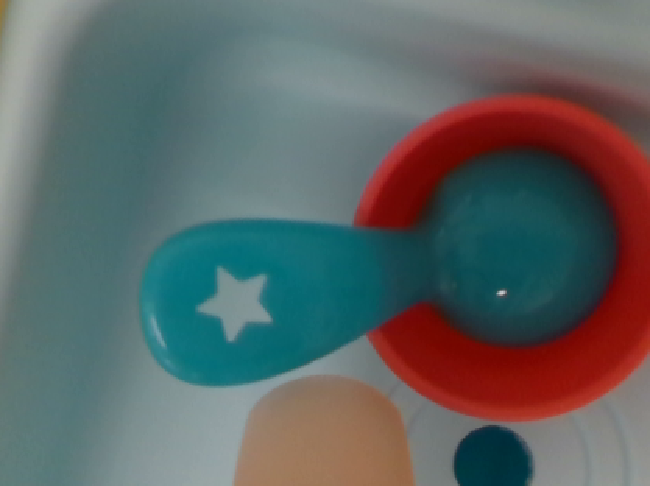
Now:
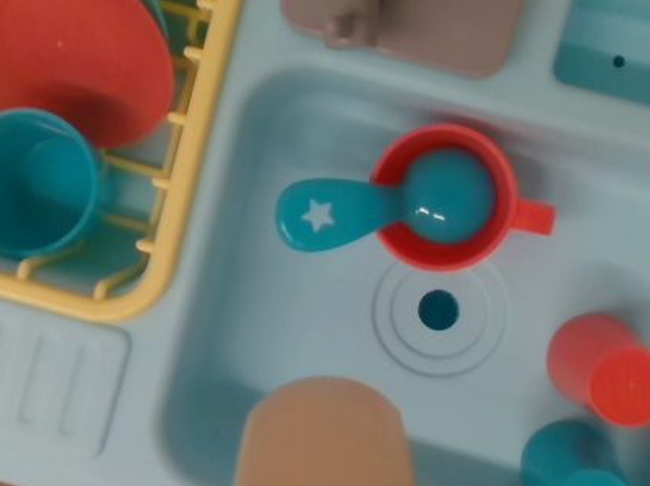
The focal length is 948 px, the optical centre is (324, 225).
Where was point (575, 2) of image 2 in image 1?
out of view
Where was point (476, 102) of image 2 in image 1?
[605, 40]
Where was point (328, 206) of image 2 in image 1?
[258, 282]
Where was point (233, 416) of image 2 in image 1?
out of view
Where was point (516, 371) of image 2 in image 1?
out of view
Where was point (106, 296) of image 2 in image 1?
out of view
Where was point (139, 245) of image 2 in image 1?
out of view
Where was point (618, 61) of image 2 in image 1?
out of view
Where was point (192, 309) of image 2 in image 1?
out of view
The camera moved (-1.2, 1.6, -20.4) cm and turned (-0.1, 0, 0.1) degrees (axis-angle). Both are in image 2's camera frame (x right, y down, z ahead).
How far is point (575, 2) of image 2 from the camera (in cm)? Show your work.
Same point in image 1: out of view, so can't triangulate
Depth ≈ 37.7 cm
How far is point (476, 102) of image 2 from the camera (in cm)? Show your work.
Same point in image 1: (605, 40)
Lens distortion: small
With the camera's turn undone = (605, 40) rotated by (0.1, 0, -0.1) degrees = (605, 38)
Disparity in x = 605 - 476 = 129 px
Pixels from centre = 605 - 324 = 281 px
Depth = (focal length * move right - pixels from centre * move ahead) / disparity = (948 * (-1.2) - 281 * (-20.4)) / 129 = (-1137.6 - (-5732.4)) / 129 = 4594.8 / 129 = 35.6 cm
